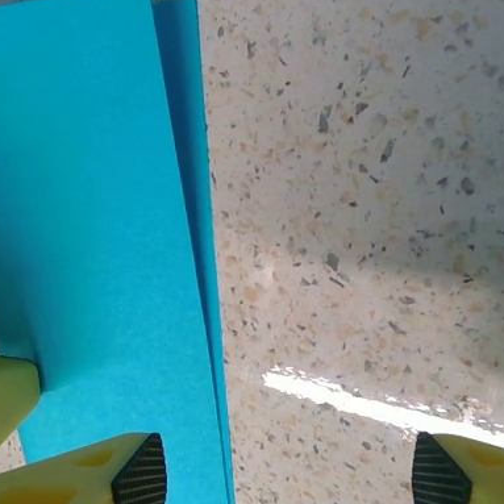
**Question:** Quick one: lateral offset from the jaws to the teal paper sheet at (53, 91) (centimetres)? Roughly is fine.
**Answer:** left 7

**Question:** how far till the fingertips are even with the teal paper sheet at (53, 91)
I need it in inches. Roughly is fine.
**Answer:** 3

